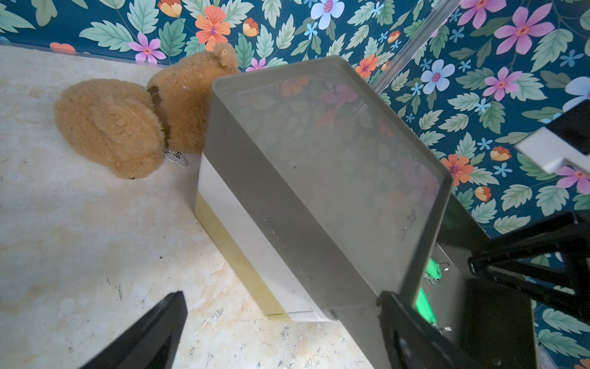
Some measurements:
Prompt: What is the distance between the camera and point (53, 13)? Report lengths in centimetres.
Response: 33.5 cm

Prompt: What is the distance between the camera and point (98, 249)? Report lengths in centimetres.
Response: 25.0 cm

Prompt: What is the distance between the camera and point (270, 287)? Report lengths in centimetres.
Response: 23.4 cm

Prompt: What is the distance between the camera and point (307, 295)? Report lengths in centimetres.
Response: 17.9 cm

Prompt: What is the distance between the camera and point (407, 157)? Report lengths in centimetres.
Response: 22.5 cm

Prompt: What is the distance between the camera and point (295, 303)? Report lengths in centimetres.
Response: 20.4 cm

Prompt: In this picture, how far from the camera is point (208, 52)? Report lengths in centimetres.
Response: 28.3 cm

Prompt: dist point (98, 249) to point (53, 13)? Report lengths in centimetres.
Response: 38.1 cm

